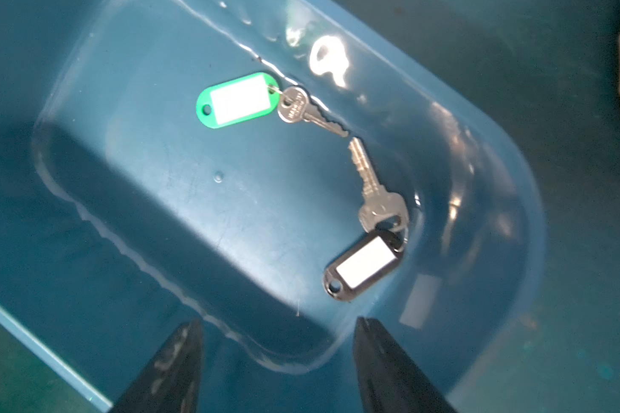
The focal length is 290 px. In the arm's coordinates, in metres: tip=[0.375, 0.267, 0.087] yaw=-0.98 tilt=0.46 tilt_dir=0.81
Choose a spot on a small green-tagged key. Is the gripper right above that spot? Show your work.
Small green-tagged key: at (242, 99)
Where the gripper would land: (292, 276)
Offset right in the picture ≈ -0.029 m
Offset up in the picture ≈ 0.094 m
Picture right, in the arm's axes = (cos(yaw), sin(yaw)) = (cos(-0.98), sin(-0.98)) = (0.557, -0.830)
Picture up, in the arm's axes = (-sin(yaw), cos(yaw)) = (0.830, 0.557)
Move = offset right * picture right + offset up * picture up = -0.029 * (0.557, -0.830) + 0.094 * (0.830, 0.557) = (0.062, 0.076) m
New position = tip + move = (0.375, 0.267) + (0.062, 0.076) = (0.437, 0.343) m
Distance to move = sqrt(0.062^2 + 0.076^2) = 0.098 m
Lined up (within 0.02 m)? 0.098 >= 0.02, so no
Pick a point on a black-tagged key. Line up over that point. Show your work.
Black-tagged key: at (372, 257)
Where the gripper would land: (292, 276)
Offset right in the picture ≈ 0.044 m
Offset up in the picture ≈ 0.014 m
Picture right, in the arm's axes = (cos(yaw), sin(yaw)) = (cos(-0.98), sin(-0.98)) = (0.557, -0.830)
Picture up, in the arm's axes = (-sin(yaw), cos(yaw)) = (0.830, 0.557)
Move = offset right * picture right + offset up * picture up = 0.044 * (0.557, -0.830) + 0.014 * (0.830, 0.557) = (0.036, -0.029) m
New position = tip + move = (0.375, 0.267) + (0.036, -0.029) = (0.411, 0.238) m
Distance to move = sqrt(0.036^2 + (-0.029)^2) = 0.046 m
Lined up to begin with (within 0.02 m)? 0.046 >= 0.02, so no
